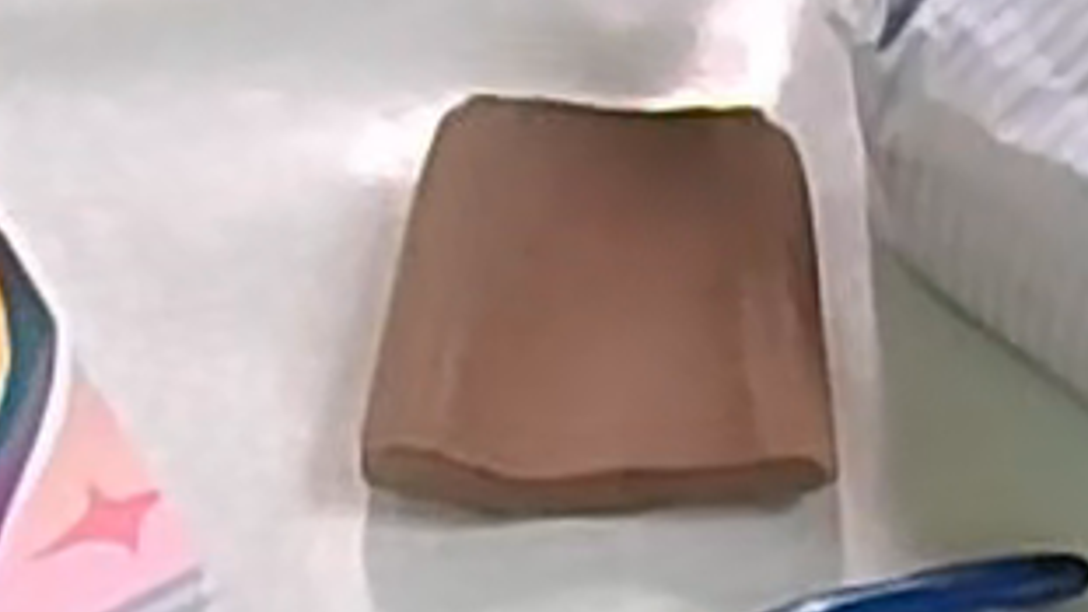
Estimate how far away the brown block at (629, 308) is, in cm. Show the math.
Endpoints: (366, 387), (831, 387)
True size ≈ 9.5 cm
Size in pixels = 831 - 366 = 465 px
Focal length ≈ 2470 px
Distance = focal length · true size / size in pixels = 2470 · 9.5 / 465 = 50.5 cm
